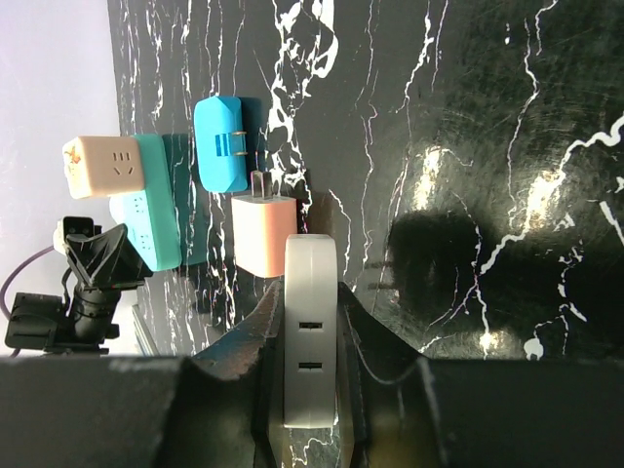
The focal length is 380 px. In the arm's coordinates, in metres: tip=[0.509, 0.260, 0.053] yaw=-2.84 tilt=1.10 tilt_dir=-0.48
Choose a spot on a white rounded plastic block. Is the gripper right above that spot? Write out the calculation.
White rounded plastic block: pixel (310, 280)
Going straight down, the gripper lands at: (382, 270)
Offset right in the image ≈ 0.024 m (measured parallel to the ground, though from here the point appears left of the landing spot)
Offset up in the image ≈ 0.012 m (measured parallel to the ground, though from here the point appears below the landing spot)
Image right, in the arm's axes = (cos(yaw), sin(yaw)) = (cos(-2.84), sin(-2.84)) = (-0.955, -0.297)
Image up, in the arm's axes = (-sin(yaw), cos(yaw)) = (0.297, -0.955)
Move = offset right · image right + offset up · image up = 0.024 · (-0.955, -0.297) + 0.012 · (0.297, -0.955) = (-0.019, -0.019) m
New position = tip + move = (0.509, 0.260) + (-0.019, -0.019) = (0.490, 0.241) m
Distance to move = √((-0.019)² + (-0.019)²) = 0.027 m
Lined up (within 0.02 m)? 0.027 ≥ 0.02, so no
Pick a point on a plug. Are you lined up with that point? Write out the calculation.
Plug: pixel (263, 214)
Going straight down, the gripper lands at: (382, 270)
Offset right in the image ≈ -0.065 m
Offset up in the image ≈ 0.020 m
Image right, in the arm's axes = (cos(yaw), sin(yaw)) = (cos(-2.84), sin(-2.84)) = (-0.955, -0.297)
Image up, in the arm's axes = (-sin(yaw), cos(yaw)) = (0.297, -0.955)
Move = offset right · image right + offset up · image up = -0.065 · (-0.955, -0.297) + 0.020 · (0.297, -0.955) = (0.068, 0.000) m
New position = tip + move = (0.509, 0.260) + (0.068, 0.000) = (0.577, 0.260) m
Distance to move = √(0.068² + 0.000²) = 0.068 m
Lined up (within 0.02 m)? 0.068 ≥ 0.02, so no
